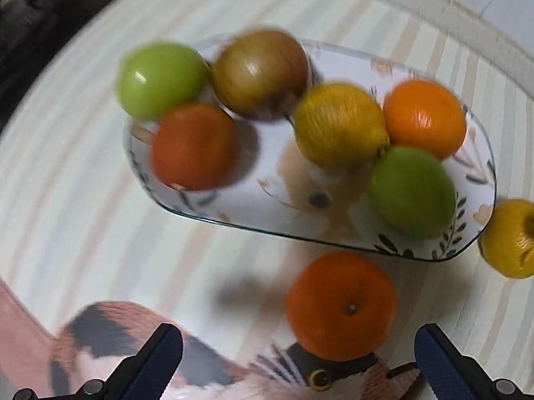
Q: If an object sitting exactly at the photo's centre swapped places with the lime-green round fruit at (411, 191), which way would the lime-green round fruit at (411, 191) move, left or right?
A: Left
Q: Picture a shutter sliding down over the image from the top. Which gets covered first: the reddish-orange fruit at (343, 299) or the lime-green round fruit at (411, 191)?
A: The lime-green round fruit
